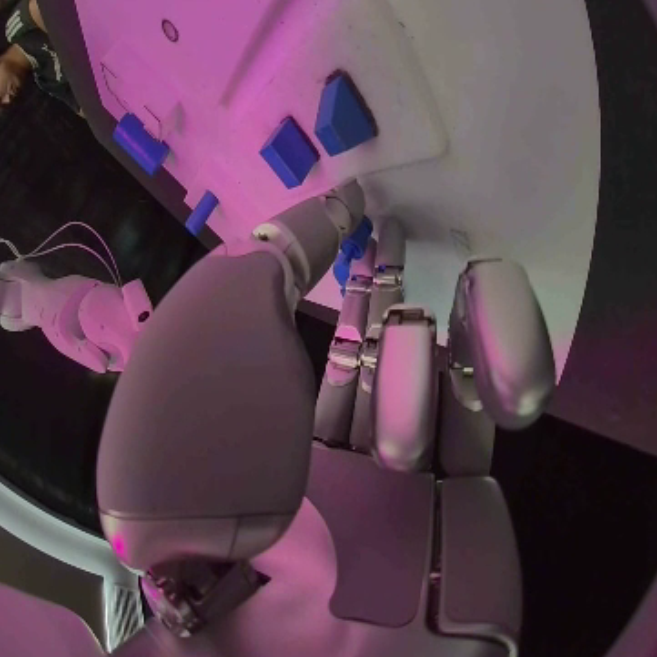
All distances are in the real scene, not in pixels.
Prompt: How far off is the point at (x=353, y=59) from the point at (x=446, y=281)?
Response: Roughly 4.4 inches.

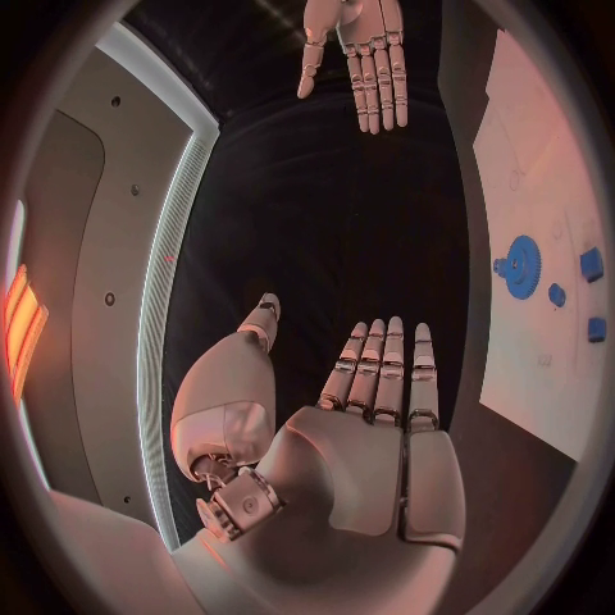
Prompt: How far off is the point at (x=352, y=204) from the point at (x=251, y=118)?
Response: Roughly 40.9 inches.

